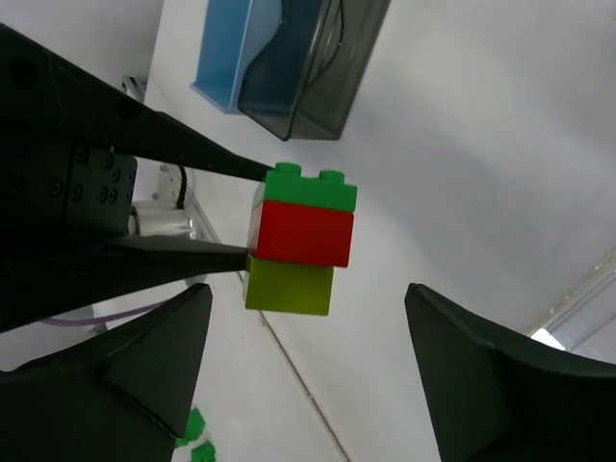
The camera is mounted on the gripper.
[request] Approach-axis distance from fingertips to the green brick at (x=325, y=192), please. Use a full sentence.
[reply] The green brick at (x=325, y=192) lies ahead of the gripper tips, along the gripper axis, by 1.4 centimeters.
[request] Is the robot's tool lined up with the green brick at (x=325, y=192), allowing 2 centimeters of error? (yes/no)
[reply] No.
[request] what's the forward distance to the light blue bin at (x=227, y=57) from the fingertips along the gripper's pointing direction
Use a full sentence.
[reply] Moving straight along its axis, the tool tip reaches the level of the light blue bin after 30.9 centimeters.
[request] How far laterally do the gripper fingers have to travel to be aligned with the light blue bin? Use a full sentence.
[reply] I need to move sideways to line up with the light blue bin, and the move is 8.4 centimeters to the left.
